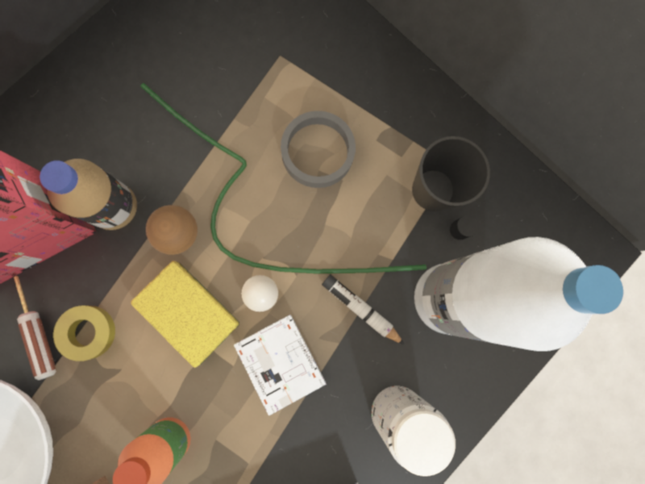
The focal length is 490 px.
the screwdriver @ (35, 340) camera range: 557 mm
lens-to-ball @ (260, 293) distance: 555 mm
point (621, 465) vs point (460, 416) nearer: point (460, 416)
